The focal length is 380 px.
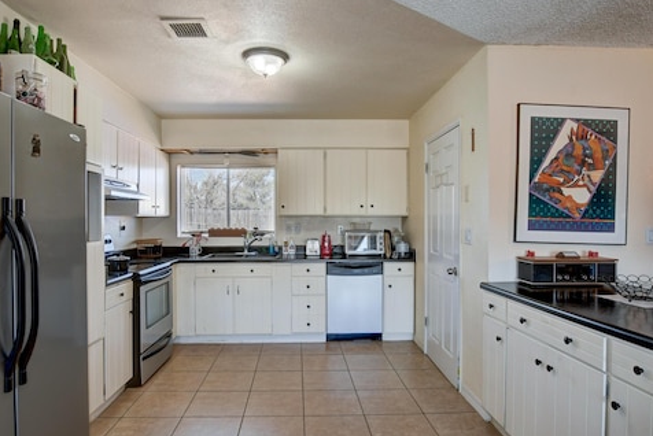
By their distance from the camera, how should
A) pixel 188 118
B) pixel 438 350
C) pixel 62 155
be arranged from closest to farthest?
1. pixel 62 155
2. pixel 438 350
3. pixel 188 118

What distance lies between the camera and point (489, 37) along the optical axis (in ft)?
7.75

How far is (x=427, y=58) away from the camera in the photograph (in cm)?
269

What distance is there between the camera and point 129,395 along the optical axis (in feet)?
9.35

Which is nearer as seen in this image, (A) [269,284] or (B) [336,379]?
(B) [336,379]

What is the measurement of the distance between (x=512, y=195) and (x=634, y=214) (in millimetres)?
795

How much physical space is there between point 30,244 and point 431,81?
115 inches

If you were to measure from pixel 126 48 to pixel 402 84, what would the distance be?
6.94ft

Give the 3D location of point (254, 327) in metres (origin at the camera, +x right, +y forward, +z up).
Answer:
(-0.77, 4.04, -1.14)

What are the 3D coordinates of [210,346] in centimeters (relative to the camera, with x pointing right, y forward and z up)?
(-121, 397, -132)

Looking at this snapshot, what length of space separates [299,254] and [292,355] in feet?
4.13

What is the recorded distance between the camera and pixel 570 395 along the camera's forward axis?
1737 millimetres

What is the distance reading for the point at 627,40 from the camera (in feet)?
7.91

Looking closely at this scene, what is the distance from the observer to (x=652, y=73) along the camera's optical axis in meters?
2.56

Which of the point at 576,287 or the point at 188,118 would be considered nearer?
the point at 576,287

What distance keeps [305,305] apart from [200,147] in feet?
6.98

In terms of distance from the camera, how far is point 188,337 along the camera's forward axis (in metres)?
4.02

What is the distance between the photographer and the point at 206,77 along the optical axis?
2963mm

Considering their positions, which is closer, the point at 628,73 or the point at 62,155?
the point at 62,155

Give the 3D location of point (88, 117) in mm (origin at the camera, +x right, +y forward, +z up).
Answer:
(-1472, 2272, 623)

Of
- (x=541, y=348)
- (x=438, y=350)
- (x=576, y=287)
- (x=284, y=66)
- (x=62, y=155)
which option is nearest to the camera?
(x=62, y=155)

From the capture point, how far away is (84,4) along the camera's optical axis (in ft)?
6.21

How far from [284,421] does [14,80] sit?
244cm
